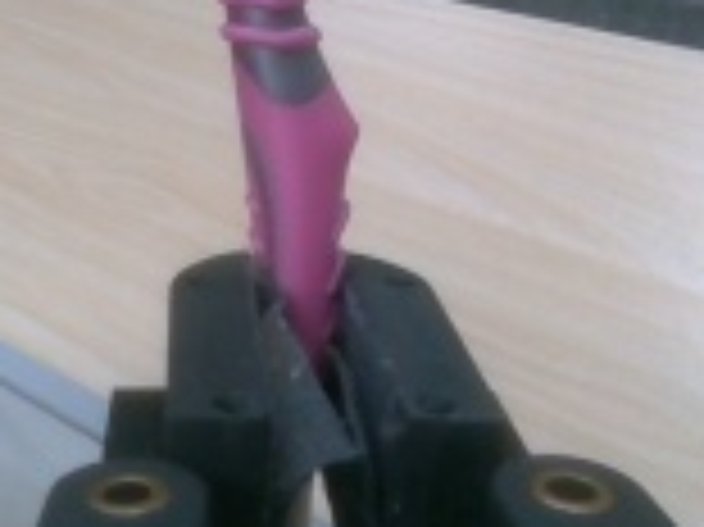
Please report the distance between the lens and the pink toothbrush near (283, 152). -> ~0.092 m
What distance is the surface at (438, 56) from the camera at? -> ~0.408 m
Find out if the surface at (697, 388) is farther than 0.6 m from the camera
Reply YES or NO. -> NO
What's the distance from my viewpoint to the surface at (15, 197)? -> ~0.373 m
